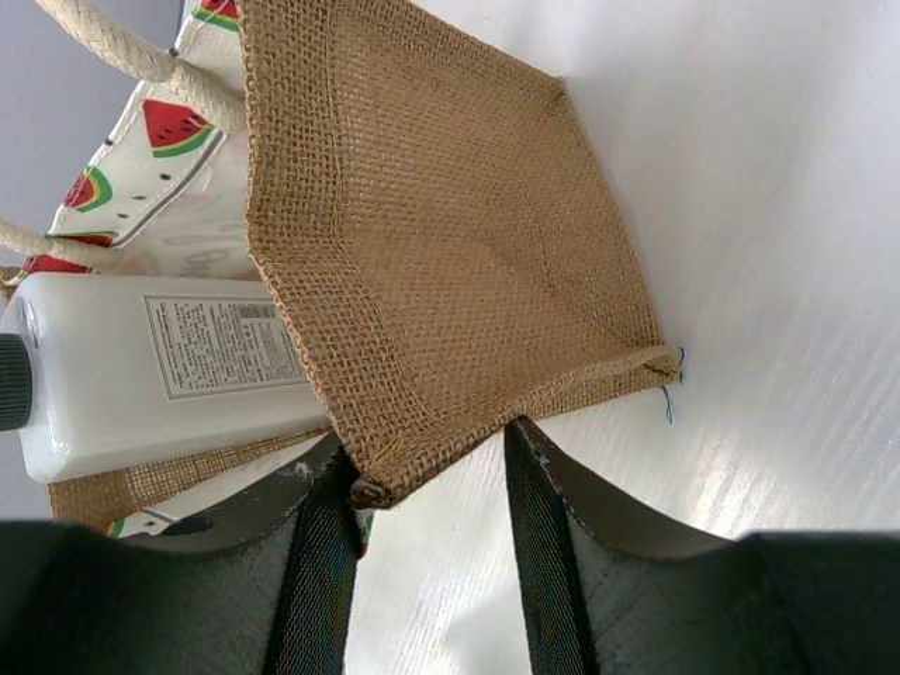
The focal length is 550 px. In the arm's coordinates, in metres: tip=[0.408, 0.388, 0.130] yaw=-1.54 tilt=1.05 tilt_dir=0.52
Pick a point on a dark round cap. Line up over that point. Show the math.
Dark round cap: pixel (17, 393)
Spot straight below the gripper: (601, 390)
Gap right in the picture ≈ -0.143 m
Gap up in the picture ≈ 0.000 m
Picture right, in the arm's axes = (cos(yaw), sin(yaw)) = (cos(-1.54), sin(-1.54)) = (0.031, -1.000)
Picture up, in the arm's axes = (-sin(yaw), cos(yaw)) = (1.000, 0.031)
Move = gap right · picture right + gap up · picture up = -0.143 · (0.031, -1.000) + 0.000 · (1.000, 0.031) = (-0.004, 0.143) m
New position = tip + move = (0.408, 0.388) + (-0.004, 0.143) = (0.404, 0.531) m
Distance to move = √((-0.004)² + 0.143²) = 0.143 m
Lined up to begin with (within 0.02 m)? 0.143 ≥ 0.02, so no
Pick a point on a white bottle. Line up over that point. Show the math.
White bottle: pixel (127, 371)
Spot straight below the gripper: (601, 390)
Gap right in the picture ≈ -0.136 m
Gap up in the picture ≈ 0.007 m
Picture right, in the arm's axes = (cos(yaw), sin(yaw)) = (cos(-1.54), sin(-1.54)) = (0.031, -1.000)
Picture up, in the arm's axes = (-sin(yaw), cos(yaw)) = (1.000, 0.031)
Move = gap right · picture right + gap up · picture up = -0.136 · (0.031, -1.000) + 0.007 · (1.000, 0.031) = (0.003, 0.136) m
New position = tip + move = (0.408, 0.388) + (0.003, 0.136) = (0.411, 0.524) m
Distance to move = √(0.003² + 0.136²) = 0.136 m
Lined up to begin with (within 0.02 m)? 0.136 ≥ 0.02, so no
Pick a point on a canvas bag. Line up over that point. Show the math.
Canvas bag: pixel (442, 253)
Spot straight below the gripper: (601, 390)
Gap right in the picture ≈ -0.003 m
Gap up in the picture ≈ 0.044 m
Picture right, in the arm's axes = (cos(yaw), sin(yaw)) = (cos(-1.54), sin(-1.54)) = (0.031, -1.000)
Picture up, in the arm's axes = (-sin(yaw), cos(yaw)) = (1.000, 0.031)
Move = gap right · picture right + gap up · picture up = -0.003 · (0.031, -1.000) + 0.044 · (1.000, 0.031) = (0.044, 0.004) m
New position = tip + move = (0.408, 0.388) + (0.044, 0.004) = (0.452, 0.392) m
Distance to move = √(0.044² + 0.004²) = 0.044 m
Lined up to begin with (within 0.02 m)? 0.044 ≥ 0.02, so no
